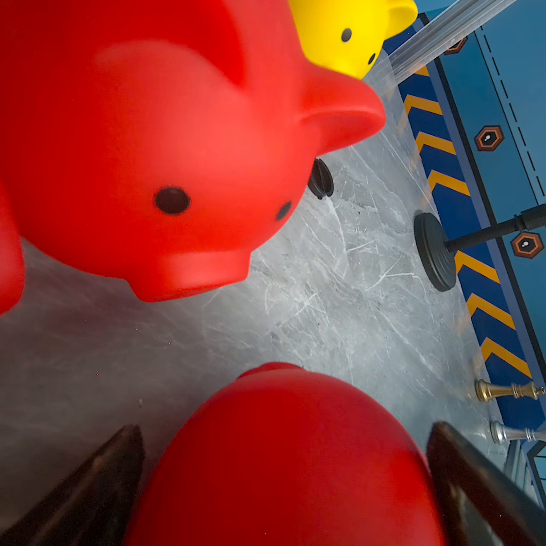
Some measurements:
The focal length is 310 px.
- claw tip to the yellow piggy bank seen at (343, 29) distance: 22.8 centimetres.
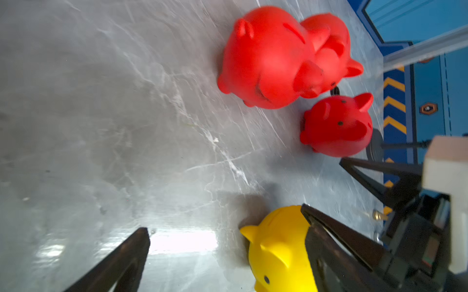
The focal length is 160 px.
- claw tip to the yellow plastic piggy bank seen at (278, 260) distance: 12.0 centimetres.
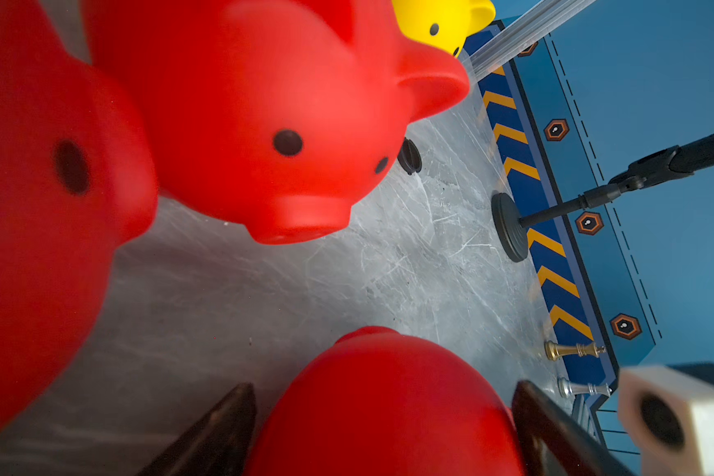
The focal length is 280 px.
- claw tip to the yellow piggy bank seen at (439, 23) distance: 23.9 centimetres.
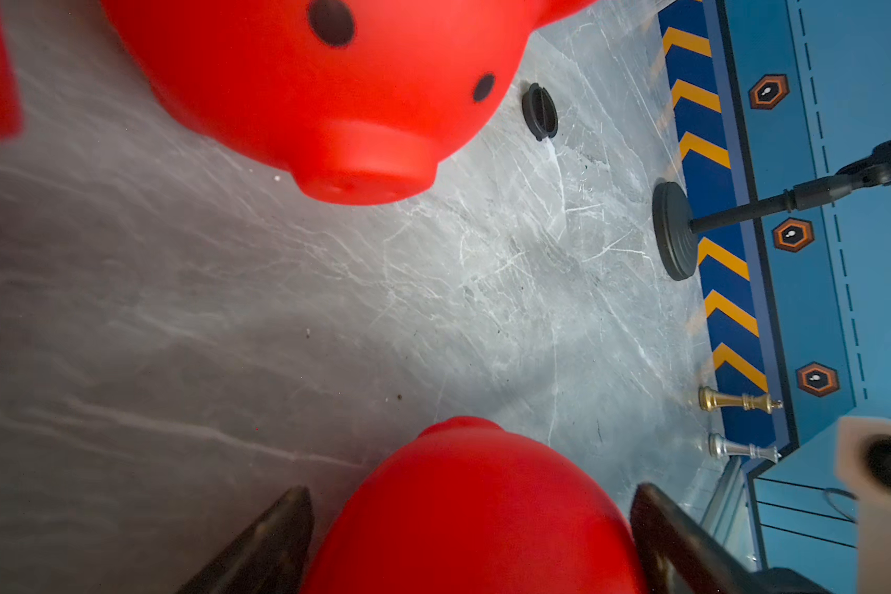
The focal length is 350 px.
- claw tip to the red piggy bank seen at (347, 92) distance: 9.6 centimetres.
